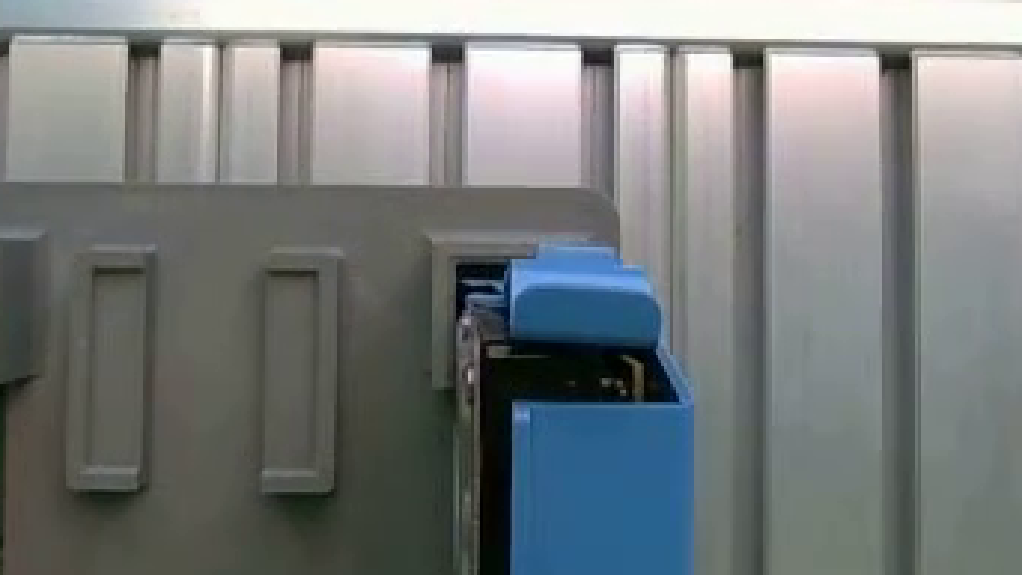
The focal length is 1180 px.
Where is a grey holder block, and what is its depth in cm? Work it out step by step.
Pixel: (305, 275)
Edge pixels: (299, 493), (303, 252)
Size in the image = √((303 − 299)² + (493 − 252)²) = 241 px
Actual size ≈ 5.8 cm
Depth = focal length × actual size / size in the image = 1180 × 5.8 / 241 = 28.4 cm
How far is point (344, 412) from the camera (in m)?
0.294
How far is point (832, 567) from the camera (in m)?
0.304
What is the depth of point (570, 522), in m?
0.126
